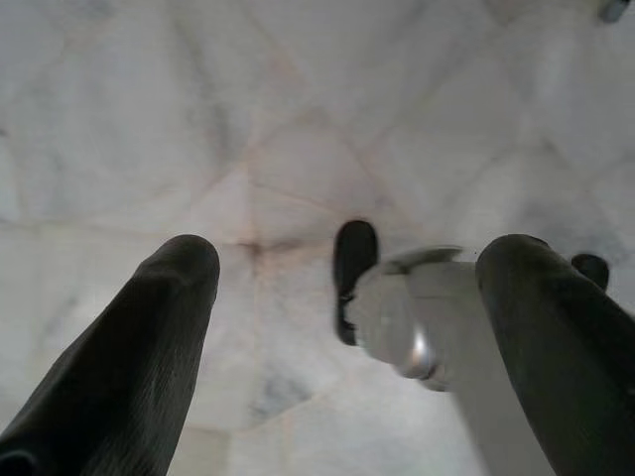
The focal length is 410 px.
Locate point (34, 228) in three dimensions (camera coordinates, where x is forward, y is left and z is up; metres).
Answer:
(0.627, 0.448, 0.014)

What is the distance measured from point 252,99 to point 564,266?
0.580 m

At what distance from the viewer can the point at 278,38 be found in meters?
0.593

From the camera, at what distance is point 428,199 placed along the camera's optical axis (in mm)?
605

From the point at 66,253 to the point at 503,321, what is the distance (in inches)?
27.25

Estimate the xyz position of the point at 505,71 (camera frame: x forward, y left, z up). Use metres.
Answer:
(0.593, -0.272, 0.245)

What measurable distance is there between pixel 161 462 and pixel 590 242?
0.692 meters

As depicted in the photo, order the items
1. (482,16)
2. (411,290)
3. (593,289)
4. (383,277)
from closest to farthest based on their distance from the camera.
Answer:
(593,289)
(411,290)
(383,277)
(482,16)

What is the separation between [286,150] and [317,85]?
105 millimetres

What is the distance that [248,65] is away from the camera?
59.7 centimetres

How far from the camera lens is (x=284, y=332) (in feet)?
2.029

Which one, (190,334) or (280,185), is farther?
(280,185)

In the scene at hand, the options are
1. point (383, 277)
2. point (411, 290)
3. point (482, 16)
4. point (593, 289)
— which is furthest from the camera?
point (482, 16)

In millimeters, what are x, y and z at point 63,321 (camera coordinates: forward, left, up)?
(634, 407, -133)

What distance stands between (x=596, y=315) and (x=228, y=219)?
578 millimetres

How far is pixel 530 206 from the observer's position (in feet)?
1.986

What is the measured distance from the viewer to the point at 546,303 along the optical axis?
0.075 meters

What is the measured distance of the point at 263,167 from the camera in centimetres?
60.7

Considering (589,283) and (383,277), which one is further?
(383,277)

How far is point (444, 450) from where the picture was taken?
24.74 inches

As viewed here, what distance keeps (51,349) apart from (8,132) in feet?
1.131

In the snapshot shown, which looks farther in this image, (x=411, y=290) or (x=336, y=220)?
(x=336, y=220)

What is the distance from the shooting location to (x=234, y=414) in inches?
24.75
